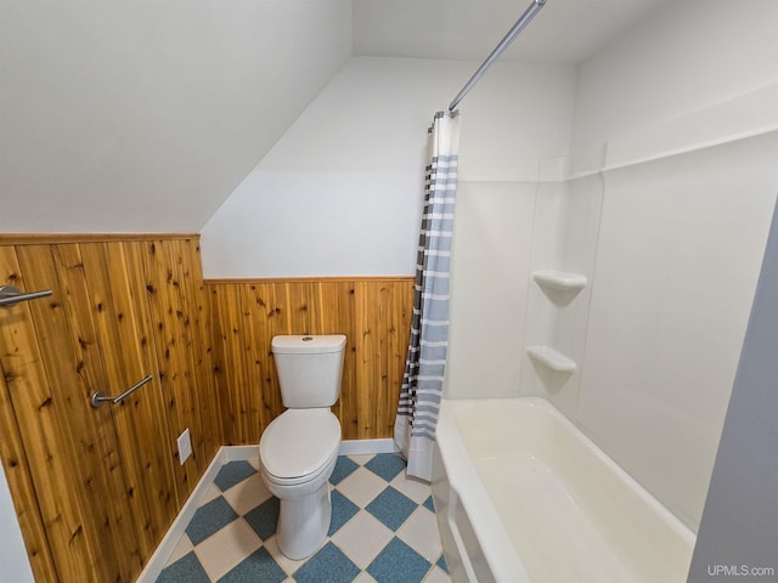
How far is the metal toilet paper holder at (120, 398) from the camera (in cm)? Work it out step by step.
Edge pixels: (90, 400), (152, 380)
Physical span ≈ 21.8 cm
Span in the image = √((152 − 90)² + (400 − 380)²) = 65 px
Focal length ≈ 300 px
Depth = focal length × physical span ÷ span in the image = 300 × 21.8 ÷ 65 = 100.6 cm
